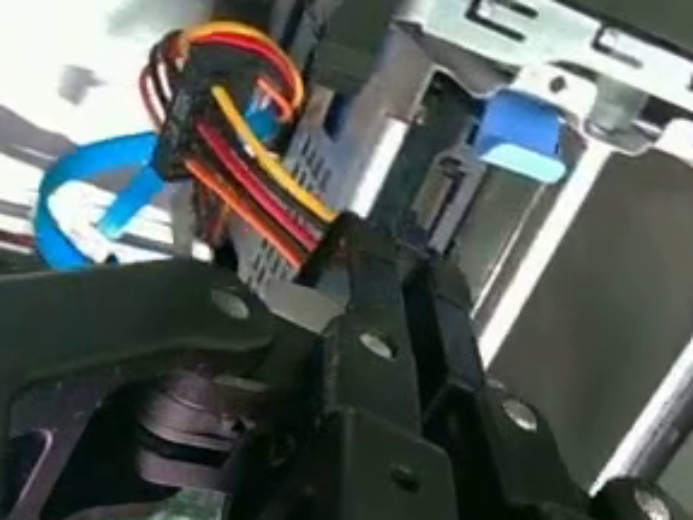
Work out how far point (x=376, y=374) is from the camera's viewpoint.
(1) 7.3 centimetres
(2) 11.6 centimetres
(2) 11.6 centimetres
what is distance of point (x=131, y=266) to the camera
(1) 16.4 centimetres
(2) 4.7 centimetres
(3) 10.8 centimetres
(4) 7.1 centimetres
(3) 10.8 centimetres
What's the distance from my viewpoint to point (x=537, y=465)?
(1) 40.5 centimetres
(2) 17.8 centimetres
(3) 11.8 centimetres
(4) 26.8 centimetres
(3) 11.8 centimetres
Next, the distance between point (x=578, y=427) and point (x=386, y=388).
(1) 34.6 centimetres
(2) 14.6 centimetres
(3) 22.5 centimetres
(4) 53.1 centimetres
(2) 14.6 centimetres
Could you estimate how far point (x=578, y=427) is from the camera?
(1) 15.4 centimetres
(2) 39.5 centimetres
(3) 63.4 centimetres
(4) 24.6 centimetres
(4) 24.6 centimetres
